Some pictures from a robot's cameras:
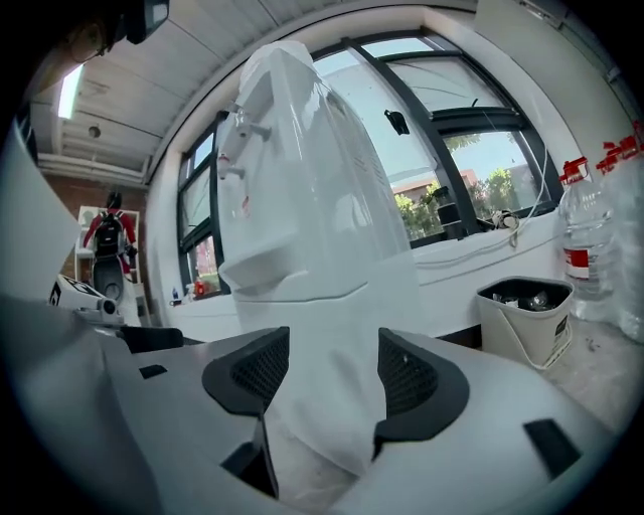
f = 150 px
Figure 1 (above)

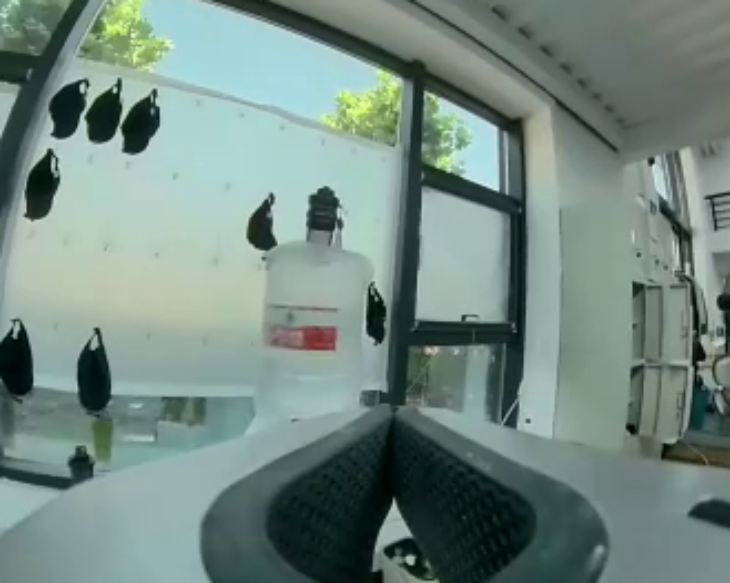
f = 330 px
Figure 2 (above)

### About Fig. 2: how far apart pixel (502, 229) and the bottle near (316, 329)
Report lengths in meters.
It comes to 1.645 m.

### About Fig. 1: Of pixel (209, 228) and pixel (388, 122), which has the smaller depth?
Pixel (388, 122) is closer to the camera.

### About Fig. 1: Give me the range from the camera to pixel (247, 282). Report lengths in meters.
Roughly 0.172 m from the viewpoint.

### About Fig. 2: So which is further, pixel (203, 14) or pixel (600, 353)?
Pixel (600, 353) sits farther back.

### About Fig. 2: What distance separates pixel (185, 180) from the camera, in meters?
I'd estimate 1.180 m.

